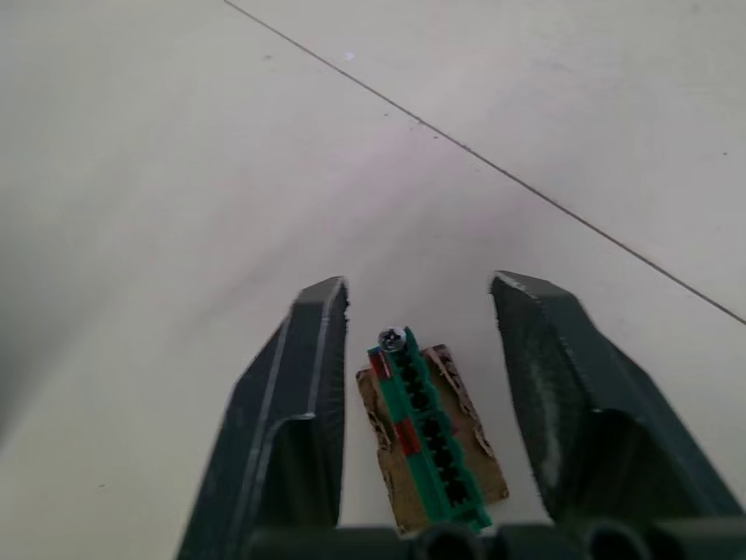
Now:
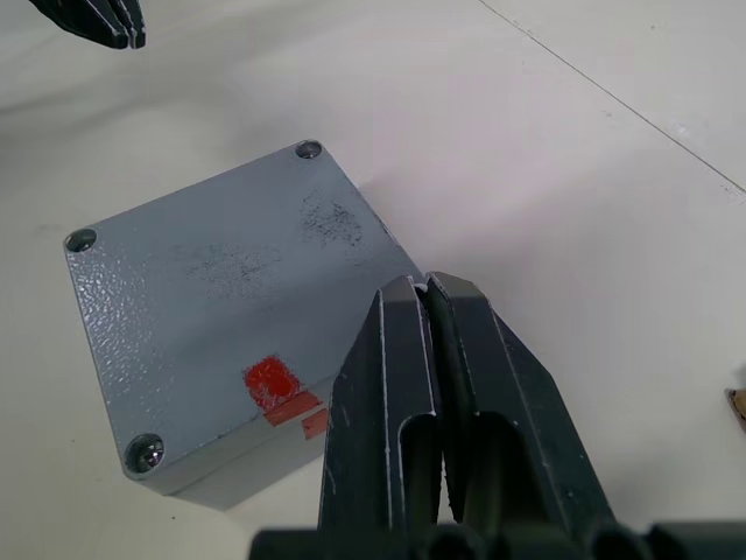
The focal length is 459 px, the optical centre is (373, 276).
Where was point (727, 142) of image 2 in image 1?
[436, 54]
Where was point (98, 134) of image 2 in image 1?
out of view
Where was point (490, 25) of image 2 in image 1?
out of view
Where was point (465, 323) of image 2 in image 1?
on the gripper
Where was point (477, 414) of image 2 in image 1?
on the gripper
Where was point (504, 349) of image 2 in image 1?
on the gripper
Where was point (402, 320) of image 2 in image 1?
on the gripper
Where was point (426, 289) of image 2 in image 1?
on the gripper
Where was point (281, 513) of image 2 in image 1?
out of view
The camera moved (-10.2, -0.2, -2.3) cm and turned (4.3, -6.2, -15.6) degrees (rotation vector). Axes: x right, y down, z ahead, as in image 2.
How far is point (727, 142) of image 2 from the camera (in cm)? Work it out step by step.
Match in image 1: (436, 54)
Lens distortion: small
Without the rotation = (436, 54) rotated by (-4.3, 6.2, 15.6) degrees = (537, 121)
Parallax in x = 537 - 727 = -190 px
Pixels from centre = 537 - 373 = 164 px
Depth = (focal length × move right - pixels from centre × move ahead) / parallax = (459 × (-10.2) - 164 × (-2.3)) / (-190) = (-4681.8 - (-377.2)) / (-190) = -4304.6 / (-190) = 22.7 cm
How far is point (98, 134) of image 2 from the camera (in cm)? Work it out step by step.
Match in image 1: out of view, so can't triangulate
Depth by eye ≈ 22.7 cm
